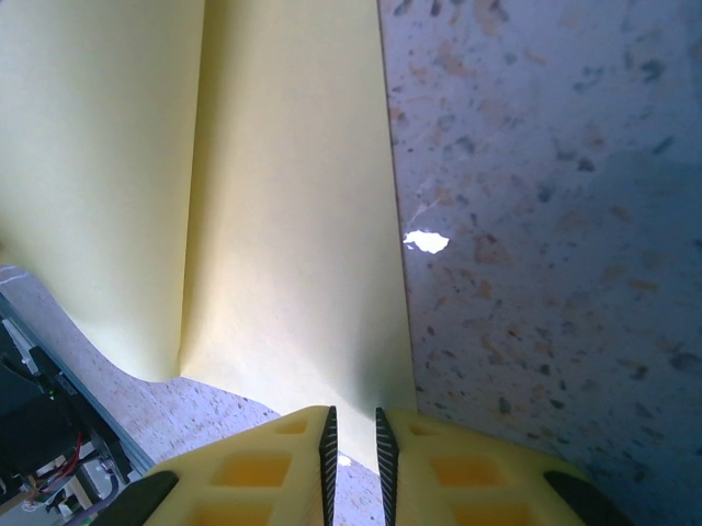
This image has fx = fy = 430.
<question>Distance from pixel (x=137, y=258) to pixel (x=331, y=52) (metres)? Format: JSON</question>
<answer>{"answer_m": 0.069}</answer>
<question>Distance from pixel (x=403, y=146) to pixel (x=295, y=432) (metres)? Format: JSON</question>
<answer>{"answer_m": 0.052}</answer>
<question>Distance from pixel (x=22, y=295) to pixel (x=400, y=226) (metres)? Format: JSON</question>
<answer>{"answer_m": 0.463}</answer>
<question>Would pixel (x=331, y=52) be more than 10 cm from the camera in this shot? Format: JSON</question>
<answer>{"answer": false}</answer>
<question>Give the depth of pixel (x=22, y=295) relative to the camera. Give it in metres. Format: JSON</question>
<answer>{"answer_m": 0.401}</answer>
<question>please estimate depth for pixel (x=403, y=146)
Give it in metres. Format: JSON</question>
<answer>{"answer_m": 0.061}</answer>
